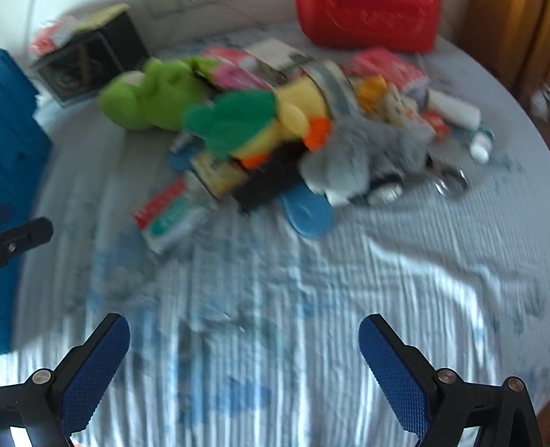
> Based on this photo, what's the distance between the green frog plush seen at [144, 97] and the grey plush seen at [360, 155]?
About 32 cm.
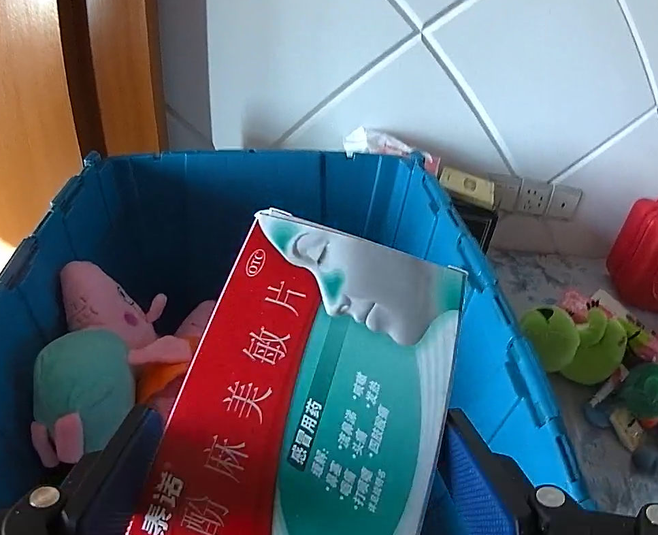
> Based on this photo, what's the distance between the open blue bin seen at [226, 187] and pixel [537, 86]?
About 63 cm.
